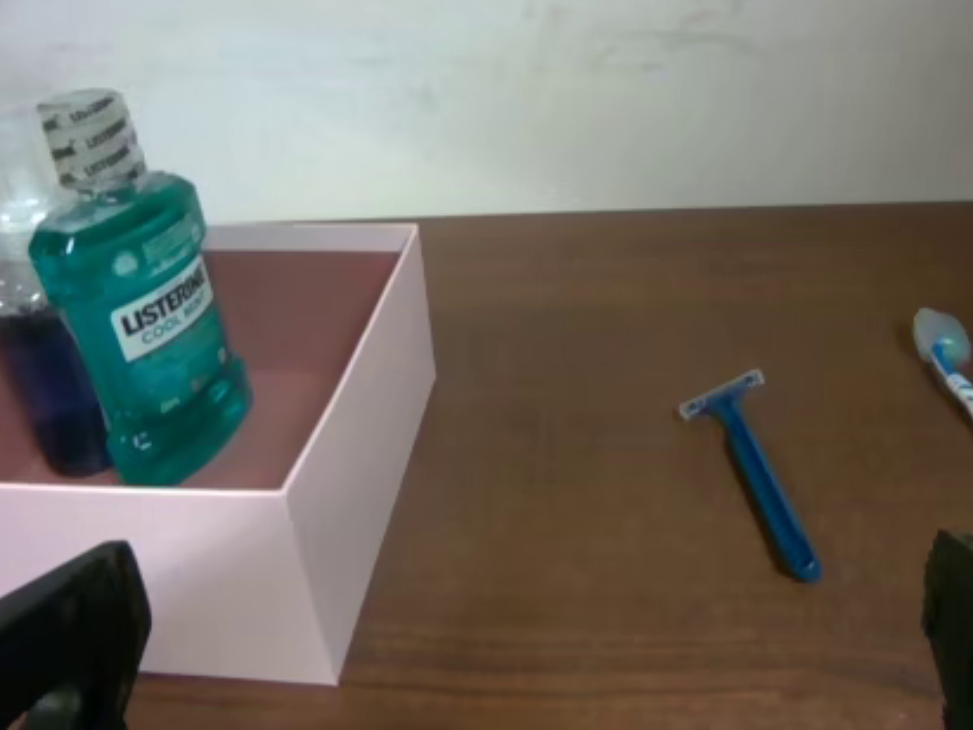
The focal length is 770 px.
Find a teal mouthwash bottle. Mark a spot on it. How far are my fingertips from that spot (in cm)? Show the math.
Where the fingertips would meet: pixel (512, 583), depth ≈ 9.5 cm
Teal mouthwash bottle: pixel (119, 259), depth ≈ 30.2 cm
Ahead = object depth − fingertip depth = 30.2 − 9.5 = 20.7 cm
Right of the fingertips ≈ -15.5 cm
Down from the fingertips ≈ -5.1 cm
Total distance = √(ahead² + right² + down²) = √(20.7² + (-15.5)² + (-5.1)²) = 26.4 cm
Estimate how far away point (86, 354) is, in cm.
31.5
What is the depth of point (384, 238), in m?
0.383
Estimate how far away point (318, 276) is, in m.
0.397
